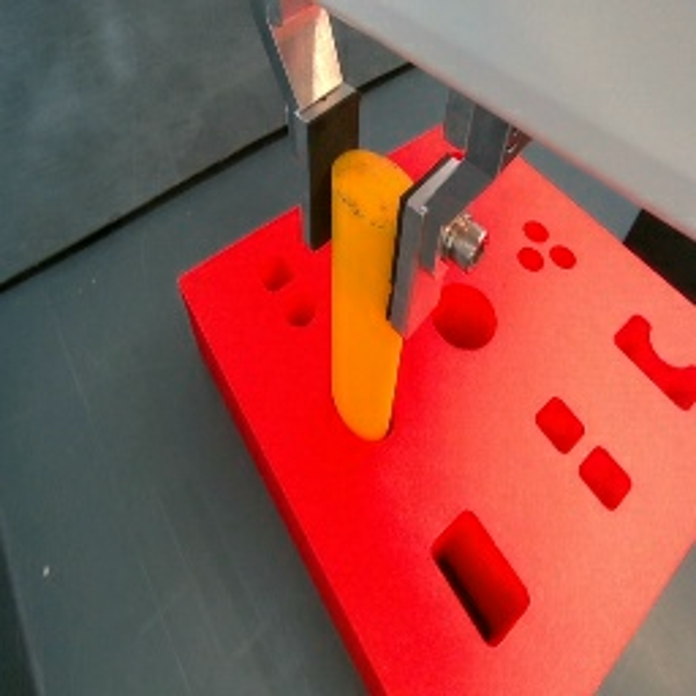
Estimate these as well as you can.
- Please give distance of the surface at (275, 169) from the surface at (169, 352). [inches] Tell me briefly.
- They're about 6.2 inches apart.
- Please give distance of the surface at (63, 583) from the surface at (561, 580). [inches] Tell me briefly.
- They're about 9.2 inches apart.
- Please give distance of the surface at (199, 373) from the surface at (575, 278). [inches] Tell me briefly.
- They're about 9.1 inches apart.
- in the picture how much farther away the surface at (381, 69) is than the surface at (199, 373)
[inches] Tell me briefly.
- by 6.0 inches
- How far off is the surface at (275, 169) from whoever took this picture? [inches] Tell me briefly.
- The surface at (275, 169) sits about 14.4 inches away.
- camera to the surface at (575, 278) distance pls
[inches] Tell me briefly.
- That's 9.7 inches.
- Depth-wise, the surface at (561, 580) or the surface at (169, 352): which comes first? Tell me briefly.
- I'd say the surface at (561, 580).
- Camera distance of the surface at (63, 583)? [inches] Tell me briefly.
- 8.4 inches.
